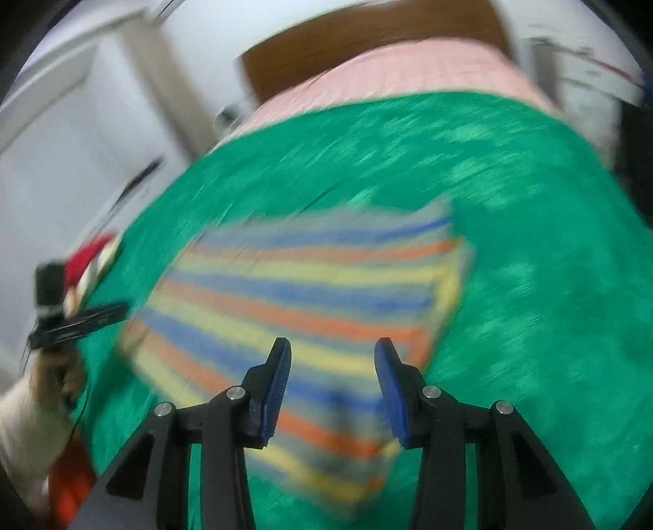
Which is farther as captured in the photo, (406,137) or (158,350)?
(406,137)

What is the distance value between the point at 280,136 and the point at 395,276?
2.166ft

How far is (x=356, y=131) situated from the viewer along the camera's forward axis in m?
0.473

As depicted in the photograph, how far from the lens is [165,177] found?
1879mm

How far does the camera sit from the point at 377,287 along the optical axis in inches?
7.60

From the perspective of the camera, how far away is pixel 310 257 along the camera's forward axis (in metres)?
0.246

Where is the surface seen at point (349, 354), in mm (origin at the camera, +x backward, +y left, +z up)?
(-166, -14, -51)

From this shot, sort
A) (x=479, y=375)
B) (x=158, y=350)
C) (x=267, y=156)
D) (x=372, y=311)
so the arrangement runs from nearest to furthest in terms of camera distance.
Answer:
(x=479, y=375) < (x=372, y=311) < (x=158, y=350) < (x=267, y=156)

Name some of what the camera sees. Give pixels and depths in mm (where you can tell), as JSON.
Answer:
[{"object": "green blanket", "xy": [530, 245], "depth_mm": 163}, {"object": "brown headboard", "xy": [367, 45]}]

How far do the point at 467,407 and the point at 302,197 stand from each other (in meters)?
0.326

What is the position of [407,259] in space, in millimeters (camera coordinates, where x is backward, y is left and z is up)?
(-199, -65, 17)

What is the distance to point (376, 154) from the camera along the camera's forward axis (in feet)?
1.181

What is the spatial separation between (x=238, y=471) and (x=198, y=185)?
0.772m

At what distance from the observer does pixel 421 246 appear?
0.203 metres

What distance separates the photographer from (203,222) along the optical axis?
420 millimetres

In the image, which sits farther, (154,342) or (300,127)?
(300,127)

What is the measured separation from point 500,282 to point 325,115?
0.742 metres

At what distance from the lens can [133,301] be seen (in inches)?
13.52
